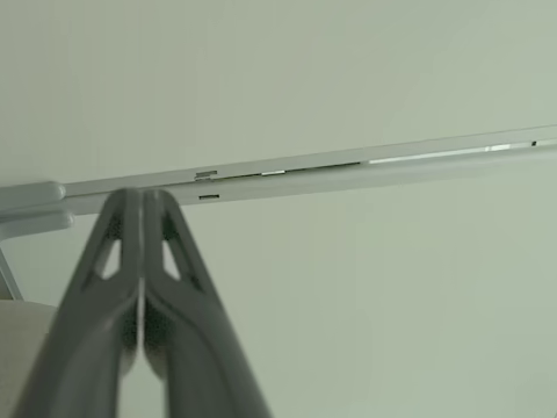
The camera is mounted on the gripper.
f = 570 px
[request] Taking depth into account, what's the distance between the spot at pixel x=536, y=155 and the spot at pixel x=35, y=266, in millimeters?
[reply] About 862 mm apart.
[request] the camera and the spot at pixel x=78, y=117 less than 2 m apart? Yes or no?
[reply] yes
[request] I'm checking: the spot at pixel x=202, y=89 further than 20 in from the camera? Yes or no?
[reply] yes
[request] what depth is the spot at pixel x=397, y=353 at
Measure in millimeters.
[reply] The depth is 1324 mm.
